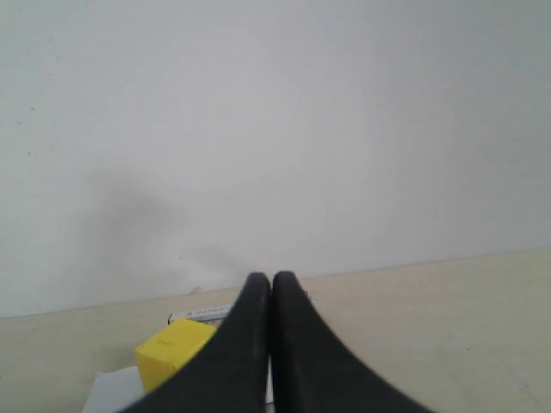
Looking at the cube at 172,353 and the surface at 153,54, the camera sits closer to the cube at 172,353.
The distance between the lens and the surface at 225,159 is 671 millimeters.
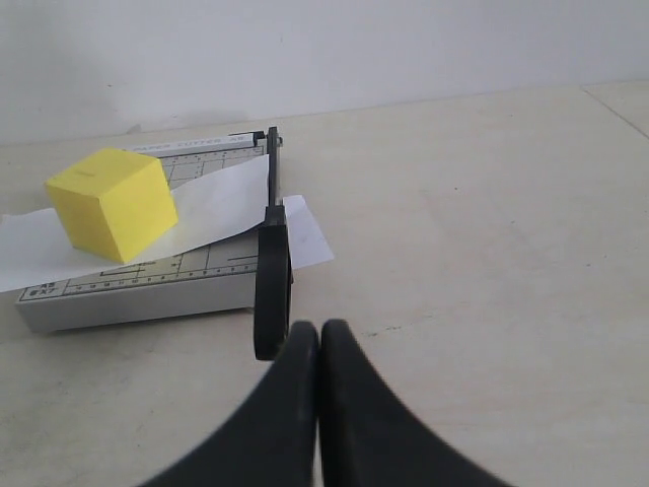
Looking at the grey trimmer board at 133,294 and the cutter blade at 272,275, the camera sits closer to the cutter blade.
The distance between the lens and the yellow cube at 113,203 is 361 millimeters.
